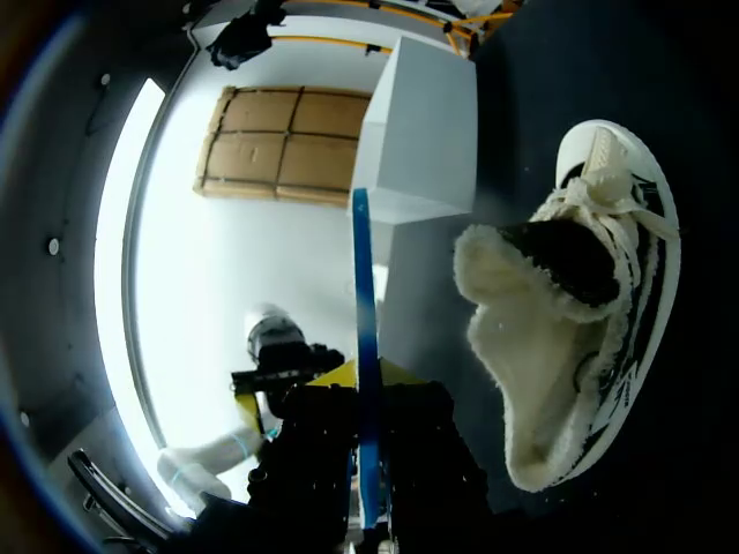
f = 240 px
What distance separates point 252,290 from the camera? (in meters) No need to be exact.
1.4
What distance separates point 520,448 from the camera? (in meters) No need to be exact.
0.1
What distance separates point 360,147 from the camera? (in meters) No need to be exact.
0.6
